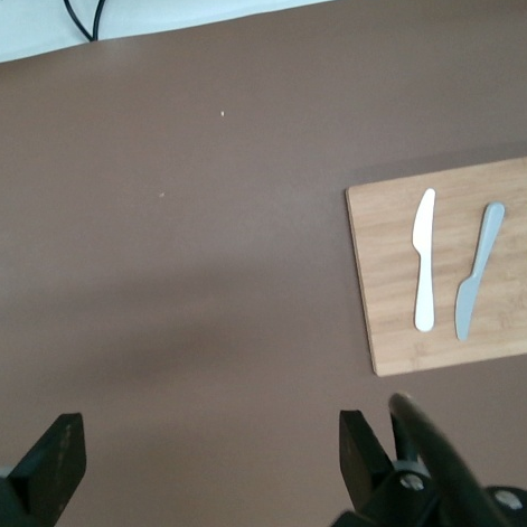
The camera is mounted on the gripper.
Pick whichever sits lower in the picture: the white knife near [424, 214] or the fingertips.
the fingertips

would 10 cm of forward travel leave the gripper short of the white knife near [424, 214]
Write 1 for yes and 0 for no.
1

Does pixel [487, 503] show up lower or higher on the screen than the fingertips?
lower

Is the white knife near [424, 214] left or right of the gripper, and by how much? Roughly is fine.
right: 24 cm

